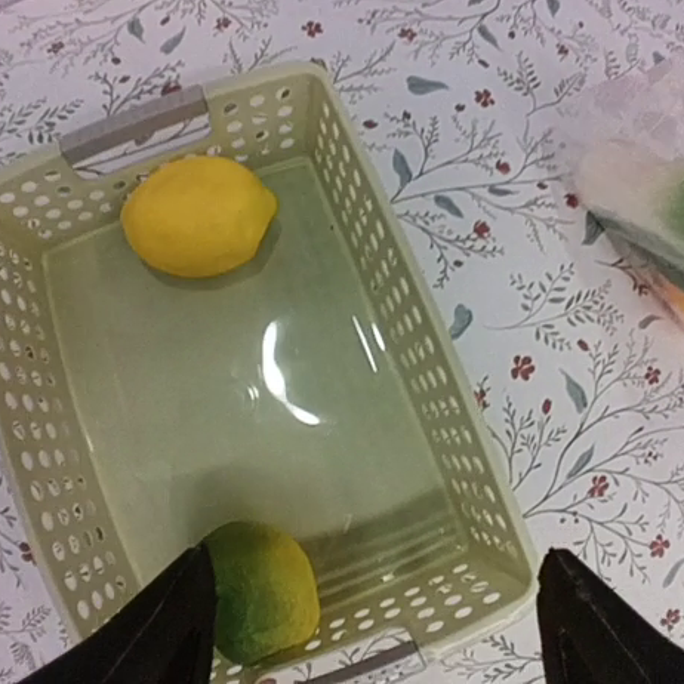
Before approaching the lemon at pixel column 194, row 221, the arm must first move 3.6 inches left and 1.2 inches up.
The lemon at pixel column 194, row 221 appears at a camera distance of 9.5 inches.
